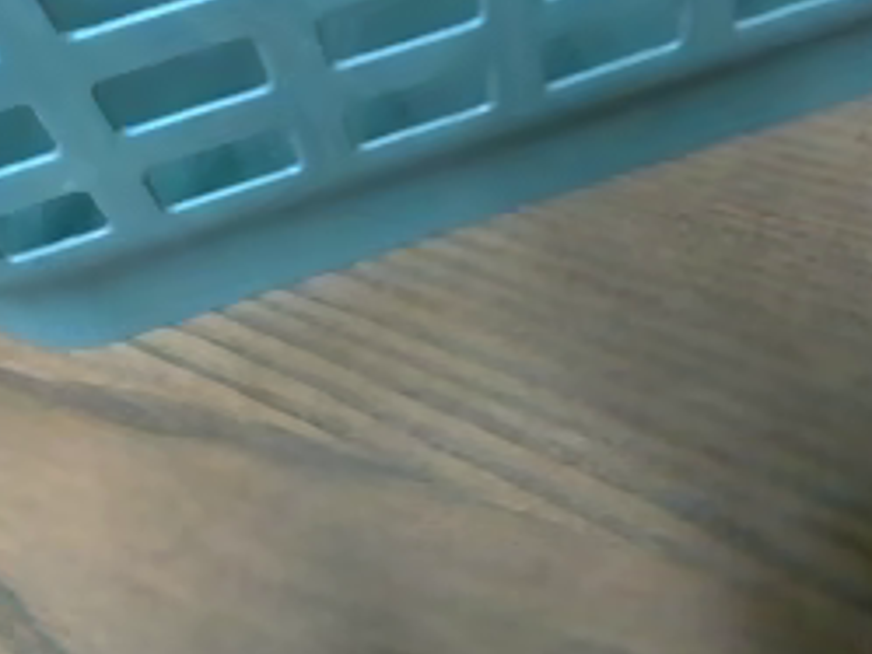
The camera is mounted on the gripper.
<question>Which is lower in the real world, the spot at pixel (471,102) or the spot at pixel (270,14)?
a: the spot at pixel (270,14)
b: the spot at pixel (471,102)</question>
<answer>b</answer>
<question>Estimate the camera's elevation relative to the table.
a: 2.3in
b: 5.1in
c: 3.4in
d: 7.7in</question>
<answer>d</answer>
